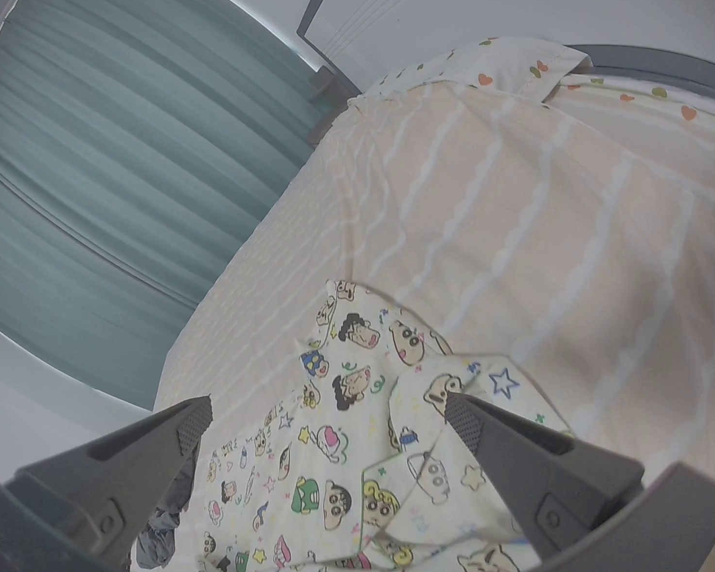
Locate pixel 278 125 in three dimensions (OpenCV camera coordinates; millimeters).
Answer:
(-446, -949, 1272)

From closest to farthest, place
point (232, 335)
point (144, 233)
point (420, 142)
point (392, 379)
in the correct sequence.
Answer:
point (392, 379), point (420, 142), point (232, 335), point (144, 233)

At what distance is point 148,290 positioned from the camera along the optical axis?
140.6 centimetres

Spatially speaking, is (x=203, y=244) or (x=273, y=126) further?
(x=203, y=244)

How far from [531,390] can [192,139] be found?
1.673 metres

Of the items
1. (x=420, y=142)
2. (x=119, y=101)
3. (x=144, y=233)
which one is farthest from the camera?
(x=144, y=233)

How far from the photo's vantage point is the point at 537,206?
0.766 feet

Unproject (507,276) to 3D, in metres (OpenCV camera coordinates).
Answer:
(0.155, -0.009, 0.245)

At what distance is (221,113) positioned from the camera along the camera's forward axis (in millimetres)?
1092

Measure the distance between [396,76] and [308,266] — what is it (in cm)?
58.2

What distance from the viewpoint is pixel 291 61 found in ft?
3.566

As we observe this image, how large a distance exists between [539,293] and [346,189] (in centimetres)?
45.4

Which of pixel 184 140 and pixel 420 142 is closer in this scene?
pixel 420 142

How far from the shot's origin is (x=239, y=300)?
0.813 meters

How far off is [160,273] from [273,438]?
163.2cm

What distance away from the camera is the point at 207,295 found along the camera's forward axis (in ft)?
3.988

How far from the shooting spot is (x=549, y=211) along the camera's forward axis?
8.76 inches

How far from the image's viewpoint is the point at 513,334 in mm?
216

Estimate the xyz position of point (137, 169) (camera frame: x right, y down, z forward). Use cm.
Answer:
(-126.0, -68.0, 103.3)

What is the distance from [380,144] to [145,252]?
1.680 m

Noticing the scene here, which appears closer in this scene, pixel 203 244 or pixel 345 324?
pixel 345 324

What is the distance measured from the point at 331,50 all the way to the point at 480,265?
1.142m

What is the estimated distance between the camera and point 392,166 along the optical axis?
37.5cm
